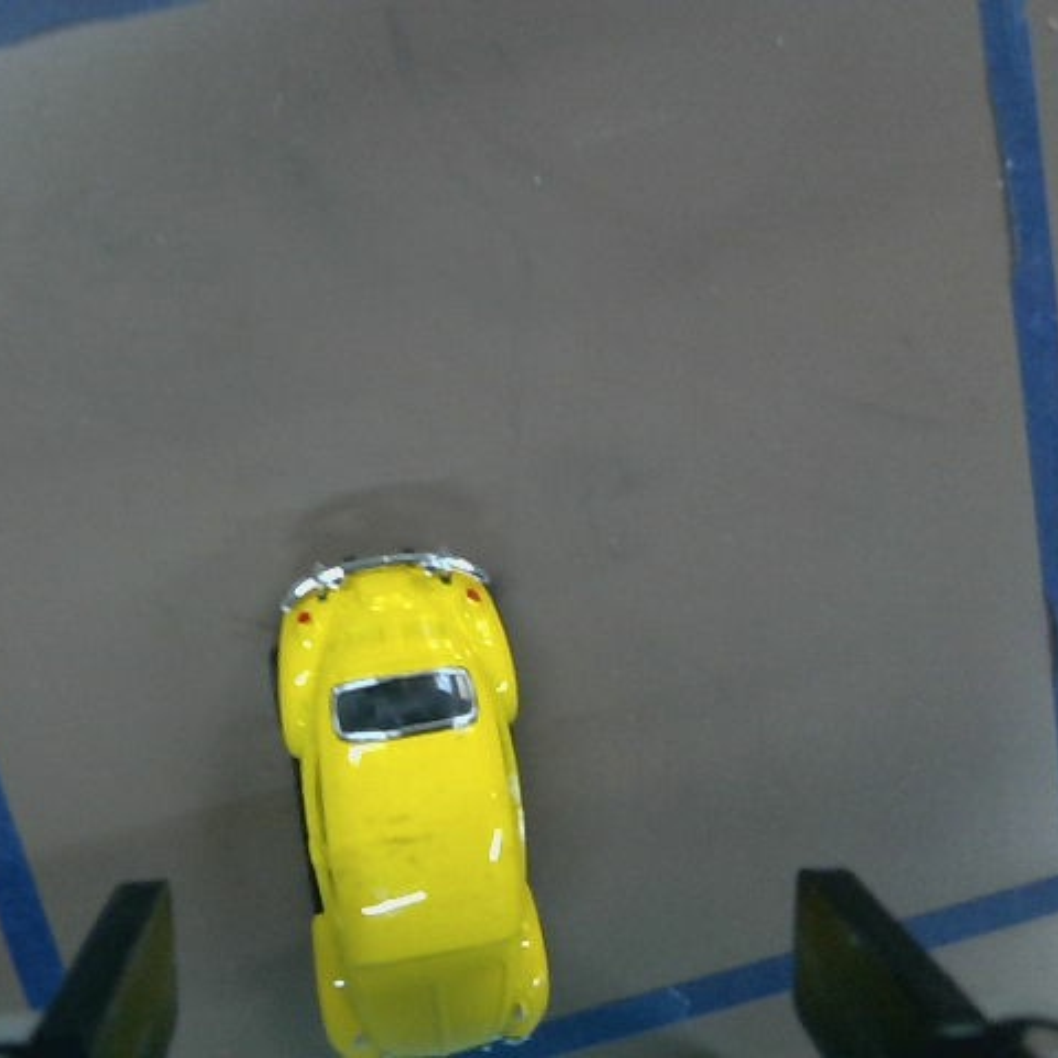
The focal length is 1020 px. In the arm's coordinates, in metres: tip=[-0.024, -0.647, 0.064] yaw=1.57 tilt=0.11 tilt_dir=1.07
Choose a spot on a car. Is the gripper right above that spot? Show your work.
Car: at (393, 662)
Going straight down, the gripper lands at: (458, 843)
Error right in the picture ≈ -0.010 m
Error up in the picture ≈ 0.031 m
Picture right, in the arm's axes = (cos(yaw), sin(yaw)) = (cos(1.57), sin(1.57)) = (0.001, 1.000)
Picture up, in the arm's axes = (-sin(yaw), cos(yaw)) = (-1.000, 0.001)
Move = error right * picture right + error up * picture up = -0.010 * (0.001, 1.000) + 0.031 * (-1.000, 0.001) = (-0.031, -0.010) m
Target = tip + move = (-0.024, -0.647) + (-0.031, -0.010) = (-0.055, -0.657) m
Length of the move = sqrt((-0.031)^2 + (-0.010)^2) = 0.033 m
Lined up (within 0.02 m)? 0.033 >= 0.02, so no
